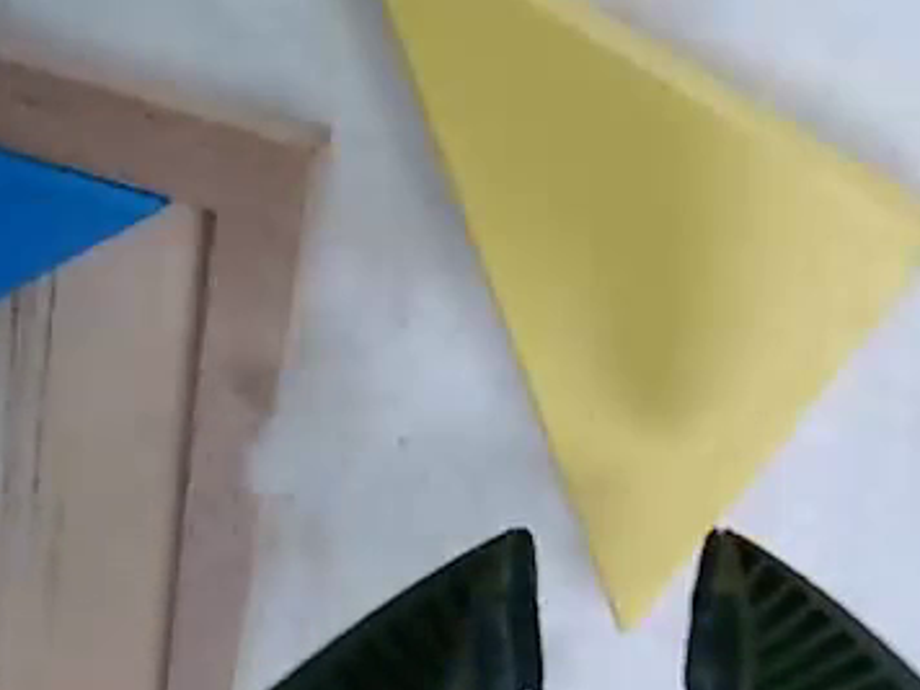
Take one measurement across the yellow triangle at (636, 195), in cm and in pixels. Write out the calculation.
Real size ≈ 3.9 cm
Edges: (478, 256), (811, 129)
Size in pixels = √((811 − 478)² + (256 − 129)²) = 356 px
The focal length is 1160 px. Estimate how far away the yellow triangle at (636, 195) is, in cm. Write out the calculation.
Depth = focal length × real size ÷ size in pixels = 1160 × 3.9 ÷ 356 = 12.7 cm
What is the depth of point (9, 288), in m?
0.131
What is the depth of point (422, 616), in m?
0.110
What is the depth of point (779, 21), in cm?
11.7
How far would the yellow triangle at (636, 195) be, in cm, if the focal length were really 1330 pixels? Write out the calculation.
Depth = focal length × real size ÷ size in pixels = 1330 × 3.9 ÷ 356 = 14.6 cm
